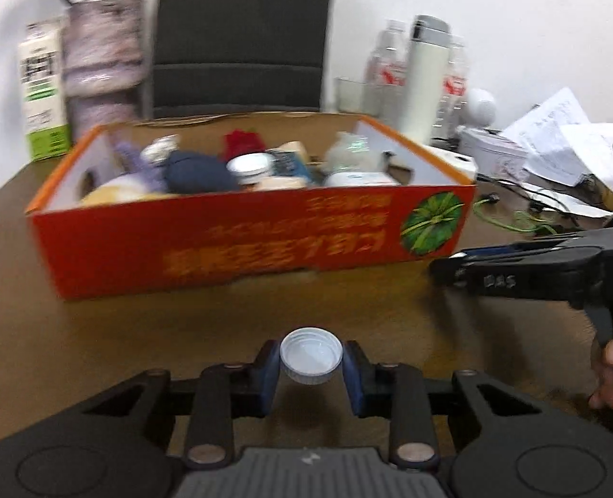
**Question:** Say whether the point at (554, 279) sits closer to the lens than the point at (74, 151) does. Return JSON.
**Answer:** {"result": true}

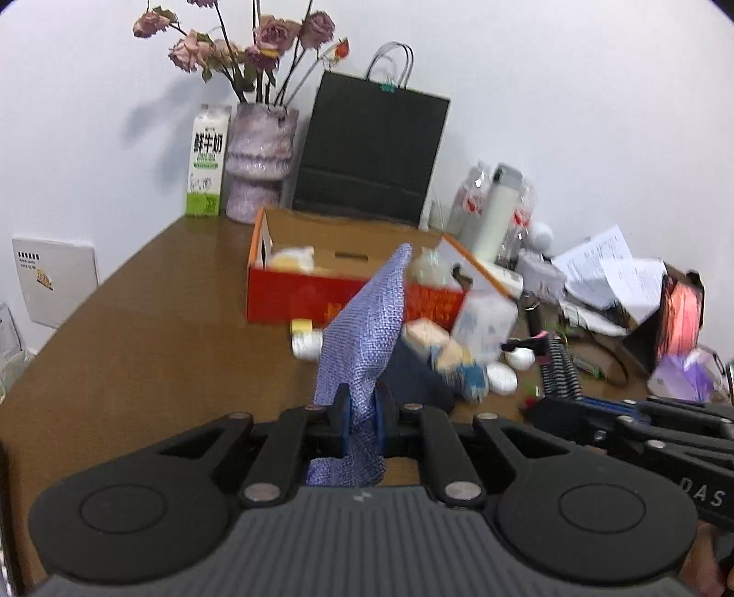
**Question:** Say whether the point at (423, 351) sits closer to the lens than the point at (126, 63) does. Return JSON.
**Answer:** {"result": true}

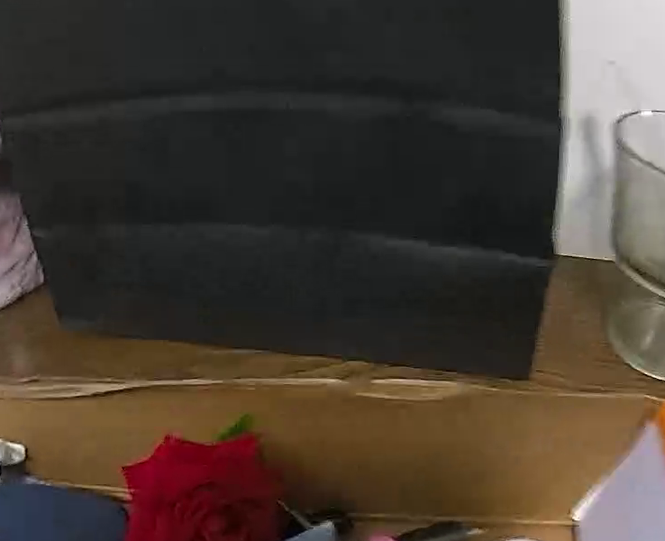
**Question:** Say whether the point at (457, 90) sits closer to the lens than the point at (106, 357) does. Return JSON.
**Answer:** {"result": true}

